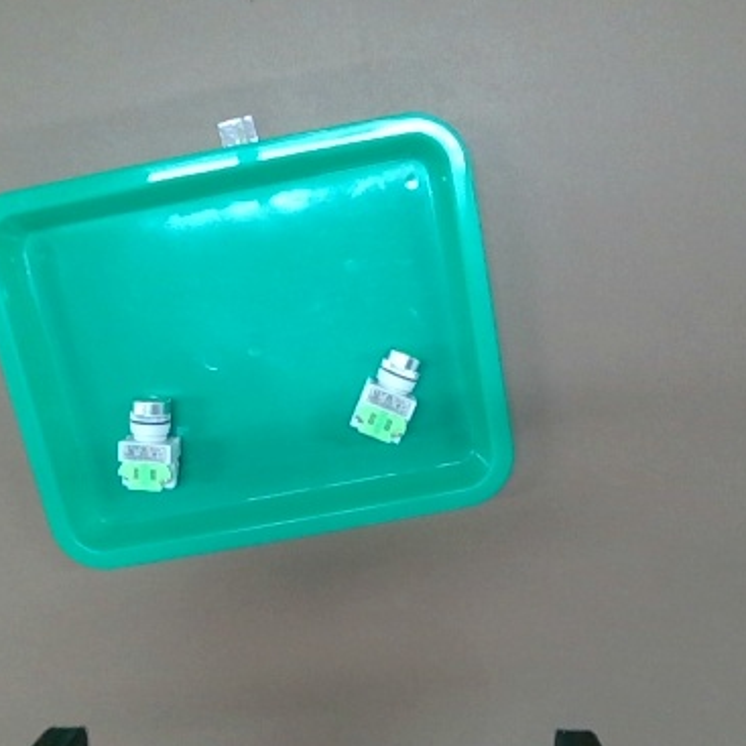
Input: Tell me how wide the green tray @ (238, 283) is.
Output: I'd estimate 13.0 in.
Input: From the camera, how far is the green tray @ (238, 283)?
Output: Its depth is about 21.5 in.
